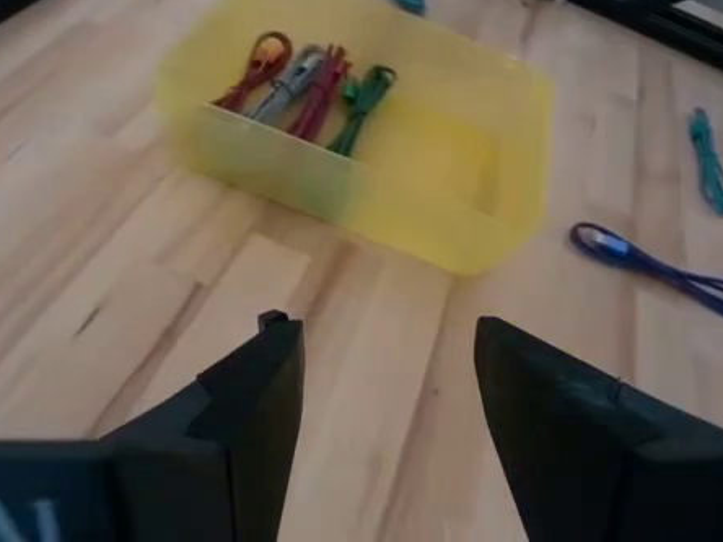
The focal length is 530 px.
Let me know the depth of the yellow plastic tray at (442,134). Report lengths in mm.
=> 455 millimetres or so.
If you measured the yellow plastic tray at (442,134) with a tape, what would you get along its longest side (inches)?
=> I make the yellow plastic tray at (442,134) about 10.1 inches.
